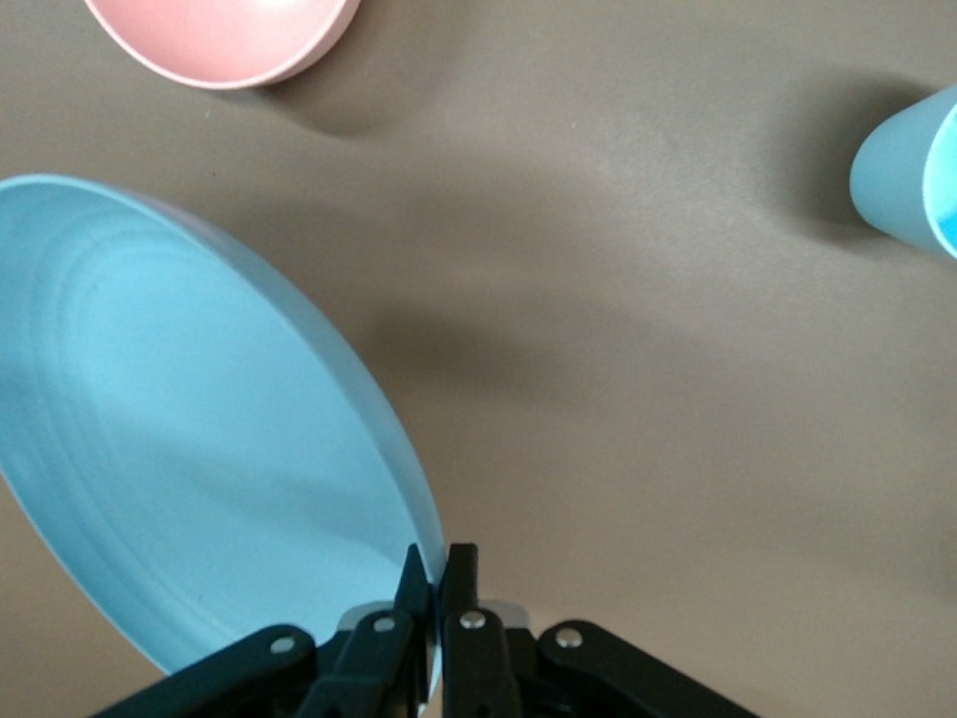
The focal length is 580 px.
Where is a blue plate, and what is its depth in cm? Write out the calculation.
Position in the image: (211, 462)
Edges: (39, 175), (308, 630)
Apparent size = sqrt((308 - 39)^2 + (630 - 175)^2) = 529 px
Actual size: about 16.5 cm
Depth = focal length * actual size / apparent size = 580 * 16.5 / 529 = 18.1 cm
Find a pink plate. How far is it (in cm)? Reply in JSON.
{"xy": [207, 44], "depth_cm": 27.9}
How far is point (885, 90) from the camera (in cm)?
25.9
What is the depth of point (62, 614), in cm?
42.1
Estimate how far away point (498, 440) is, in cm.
33.3
